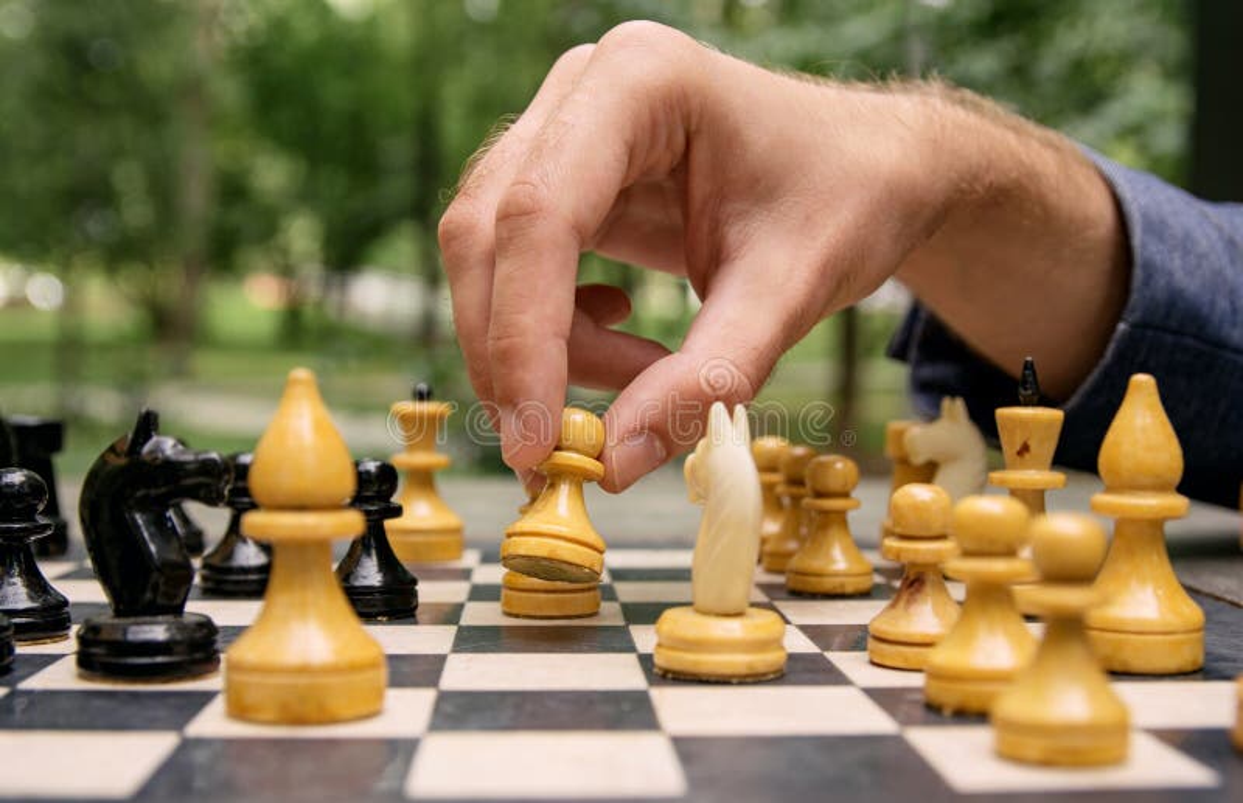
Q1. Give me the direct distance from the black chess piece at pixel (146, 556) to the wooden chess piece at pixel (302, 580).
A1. 2.0 inches

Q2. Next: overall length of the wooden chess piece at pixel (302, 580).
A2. 2.8 inches

